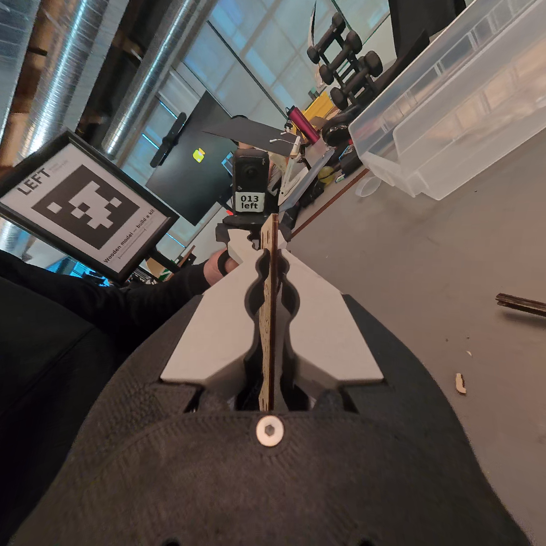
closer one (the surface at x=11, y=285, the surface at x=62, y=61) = The surface at x=11, y=285
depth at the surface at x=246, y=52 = 3.87 m
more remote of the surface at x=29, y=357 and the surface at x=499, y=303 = The surface at x=29, y=357
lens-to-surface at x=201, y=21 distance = 3.67 m
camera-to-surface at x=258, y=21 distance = 3.67 m
